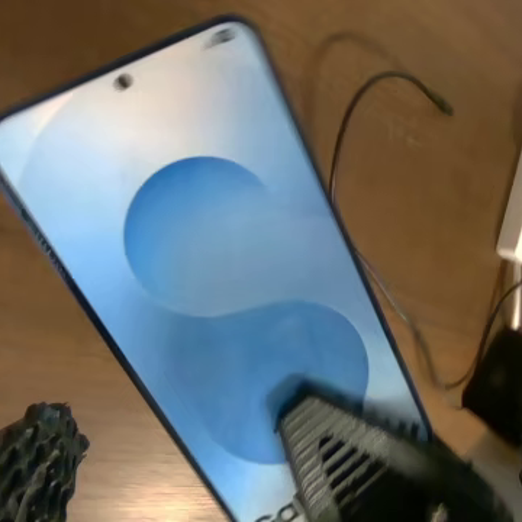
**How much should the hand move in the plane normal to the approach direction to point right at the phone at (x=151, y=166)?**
left by 3.9 cm, up by 4.1 cm

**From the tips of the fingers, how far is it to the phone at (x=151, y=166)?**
about 7.4 cm

